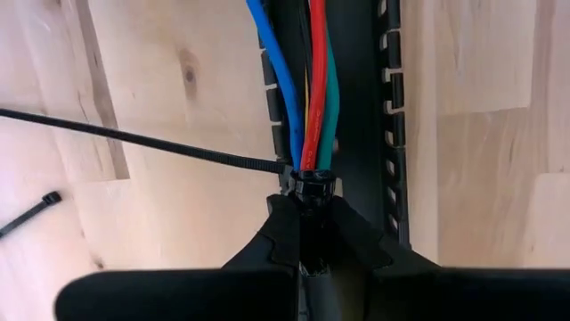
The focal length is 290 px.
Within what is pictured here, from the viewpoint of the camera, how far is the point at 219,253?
180 millimetres

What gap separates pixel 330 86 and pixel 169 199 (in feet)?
0.40

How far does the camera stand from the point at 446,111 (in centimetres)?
14.5

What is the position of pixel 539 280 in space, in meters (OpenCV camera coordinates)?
(0.031, 0.014, 0.035)

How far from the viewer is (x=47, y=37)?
6.45 inches

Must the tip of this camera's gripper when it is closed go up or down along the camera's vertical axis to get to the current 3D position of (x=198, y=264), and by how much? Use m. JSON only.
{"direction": "down", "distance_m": 0.045}

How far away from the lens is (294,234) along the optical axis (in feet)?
0.24

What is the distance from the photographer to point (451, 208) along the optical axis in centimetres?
15.5

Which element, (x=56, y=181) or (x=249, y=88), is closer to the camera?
(x=249, y=88)

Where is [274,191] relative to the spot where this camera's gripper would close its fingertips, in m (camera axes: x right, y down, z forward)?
(-0.017, -0.003, 0.056)

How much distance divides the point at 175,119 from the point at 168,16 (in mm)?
55

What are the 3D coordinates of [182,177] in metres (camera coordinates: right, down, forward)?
(-0.063, 0.009, 0.172)

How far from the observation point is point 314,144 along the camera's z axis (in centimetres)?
10.4

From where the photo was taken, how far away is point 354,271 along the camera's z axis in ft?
0.23

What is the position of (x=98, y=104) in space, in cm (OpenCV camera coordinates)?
(-11.1, -3.5, 16.9)

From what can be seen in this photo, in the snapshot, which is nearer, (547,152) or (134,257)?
(547,152)

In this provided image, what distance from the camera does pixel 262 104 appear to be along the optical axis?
15.6 cm

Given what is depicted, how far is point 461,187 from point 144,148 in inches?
7.07

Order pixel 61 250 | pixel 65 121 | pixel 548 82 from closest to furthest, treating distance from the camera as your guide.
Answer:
pixel 548 82, pixel 65 121, pixel 61 250

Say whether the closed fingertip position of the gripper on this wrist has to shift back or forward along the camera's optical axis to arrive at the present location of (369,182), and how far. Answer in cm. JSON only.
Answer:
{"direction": "forward", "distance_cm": 5.2}

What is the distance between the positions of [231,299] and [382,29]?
5.53 inches

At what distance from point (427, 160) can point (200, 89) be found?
12.7 centimetres

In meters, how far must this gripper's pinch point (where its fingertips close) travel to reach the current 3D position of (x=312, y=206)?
0.02

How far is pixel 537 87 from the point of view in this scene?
5.41 inches

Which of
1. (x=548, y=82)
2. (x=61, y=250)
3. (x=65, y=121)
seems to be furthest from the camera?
(x=61, y=250)

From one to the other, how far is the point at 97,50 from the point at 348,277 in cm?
17.8
